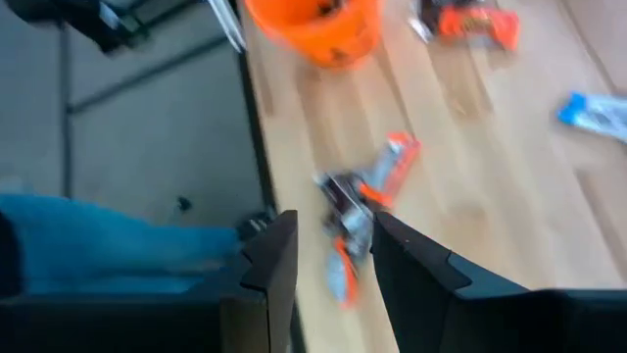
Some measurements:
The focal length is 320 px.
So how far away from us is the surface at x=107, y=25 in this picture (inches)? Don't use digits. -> Twenty-one inches.
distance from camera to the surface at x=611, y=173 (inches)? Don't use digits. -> Twelve inches.
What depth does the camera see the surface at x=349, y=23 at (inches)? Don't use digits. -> Twelve inches.
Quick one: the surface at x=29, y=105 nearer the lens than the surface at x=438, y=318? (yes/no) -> No.
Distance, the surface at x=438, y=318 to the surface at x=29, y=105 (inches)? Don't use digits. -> One hundred seventeen inches.
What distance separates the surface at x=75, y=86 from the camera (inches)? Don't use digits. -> Eighty inches.
